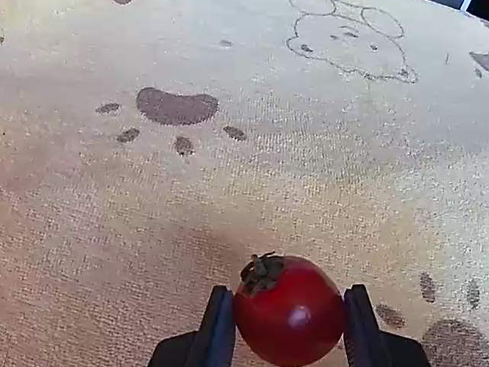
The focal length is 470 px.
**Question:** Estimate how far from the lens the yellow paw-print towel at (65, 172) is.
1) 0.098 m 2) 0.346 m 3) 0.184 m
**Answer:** 3

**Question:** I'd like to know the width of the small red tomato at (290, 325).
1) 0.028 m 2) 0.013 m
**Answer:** 1

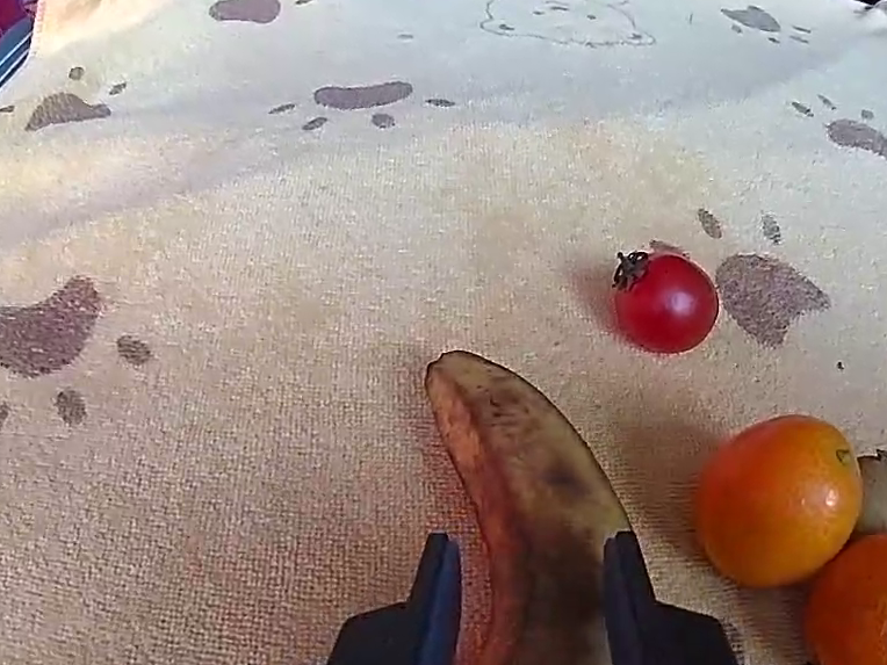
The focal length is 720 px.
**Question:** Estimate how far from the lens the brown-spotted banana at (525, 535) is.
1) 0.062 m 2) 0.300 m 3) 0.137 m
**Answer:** 3

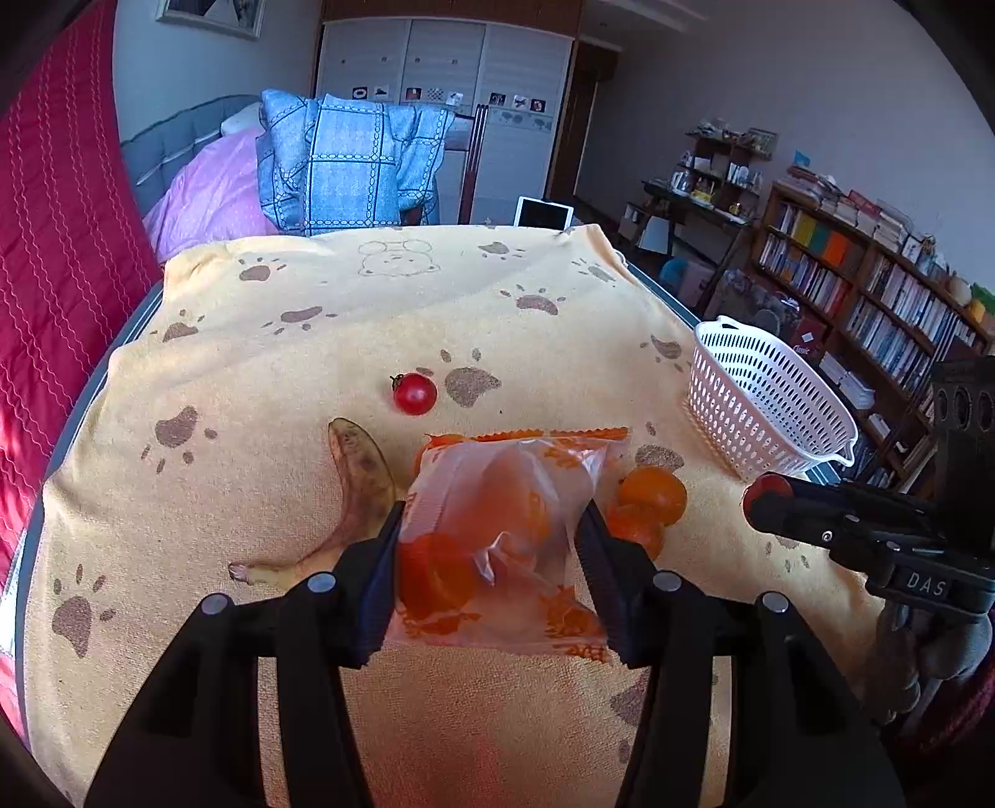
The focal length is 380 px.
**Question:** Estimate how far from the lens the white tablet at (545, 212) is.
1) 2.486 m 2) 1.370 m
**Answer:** 2

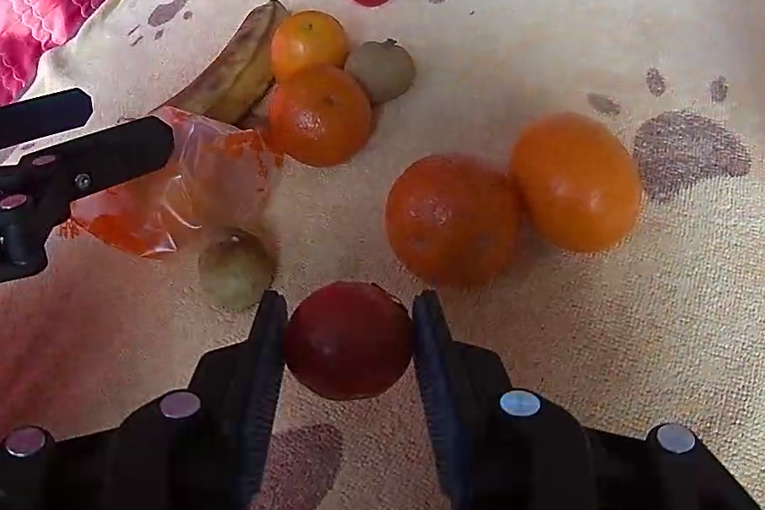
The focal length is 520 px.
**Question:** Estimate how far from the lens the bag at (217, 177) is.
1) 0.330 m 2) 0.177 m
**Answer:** 2

